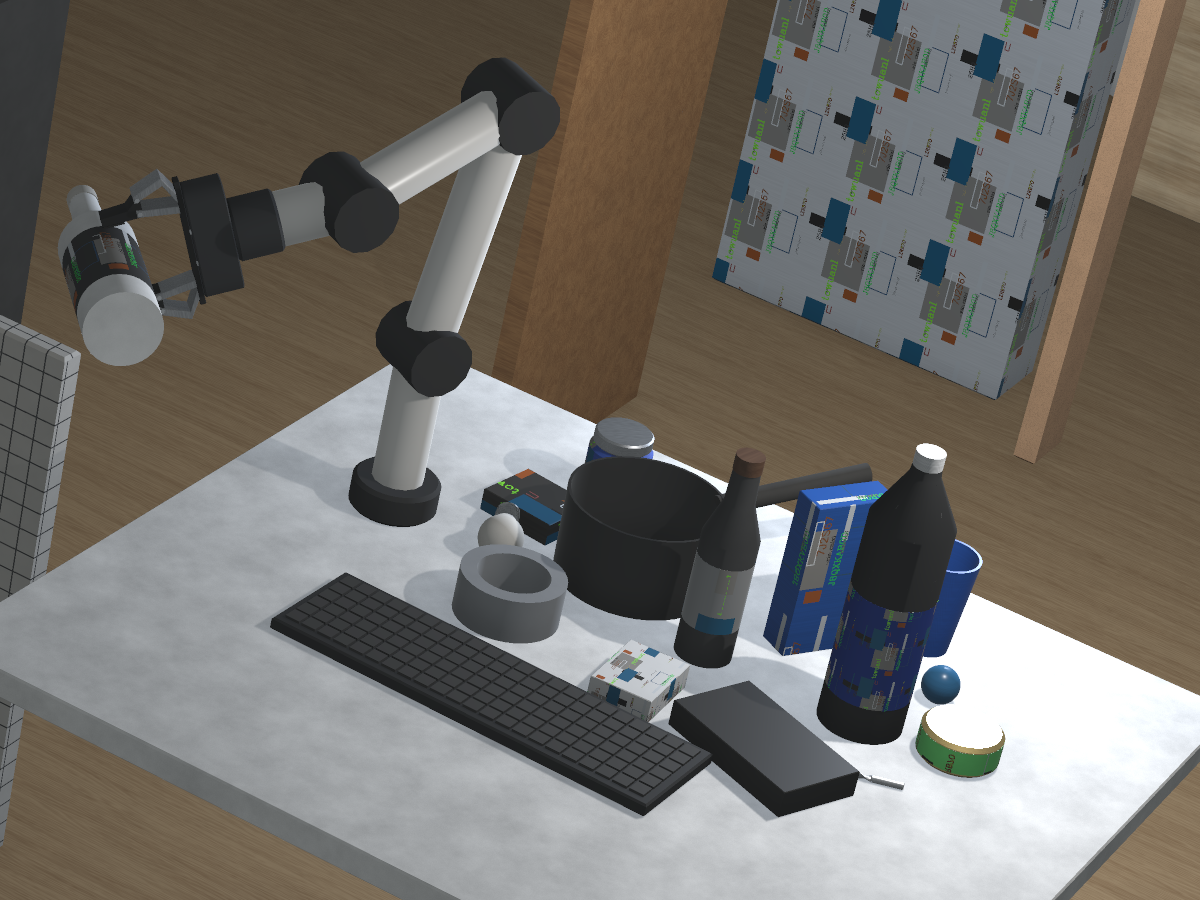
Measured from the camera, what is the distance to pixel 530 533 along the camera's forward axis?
177.91 inches

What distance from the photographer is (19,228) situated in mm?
5662

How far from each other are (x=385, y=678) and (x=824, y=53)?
274.4 cm

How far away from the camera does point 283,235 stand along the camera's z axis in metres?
4.170

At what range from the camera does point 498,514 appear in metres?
4.477

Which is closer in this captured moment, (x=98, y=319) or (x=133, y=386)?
(x=98, y=319)

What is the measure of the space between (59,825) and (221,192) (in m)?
1.407

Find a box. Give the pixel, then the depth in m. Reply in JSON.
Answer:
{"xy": [530, 502], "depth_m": 4.533}

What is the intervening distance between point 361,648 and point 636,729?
0.279 metres

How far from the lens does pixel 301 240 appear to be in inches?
164.84

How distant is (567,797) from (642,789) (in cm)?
7.1

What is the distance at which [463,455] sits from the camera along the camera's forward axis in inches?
182.92

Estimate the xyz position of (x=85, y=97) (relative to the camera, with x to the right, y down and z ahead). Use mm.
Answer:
(-843, -578, 7135)

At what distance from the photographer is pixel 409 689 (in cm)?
419.9

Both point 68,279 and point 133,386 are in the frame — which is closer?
point 68,279

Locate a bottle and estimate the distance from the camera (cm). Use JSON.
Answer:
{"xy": [108, 284], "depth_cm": 404.0}

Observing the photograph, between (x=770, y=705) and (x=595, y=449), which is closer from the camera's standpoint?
(x=770, y=705)

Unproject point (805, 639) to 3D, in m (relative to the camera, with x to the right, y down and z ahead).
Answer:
(0.208, 0.192, 4.417)

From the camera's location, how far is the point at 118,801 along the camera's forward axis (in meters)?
5.394
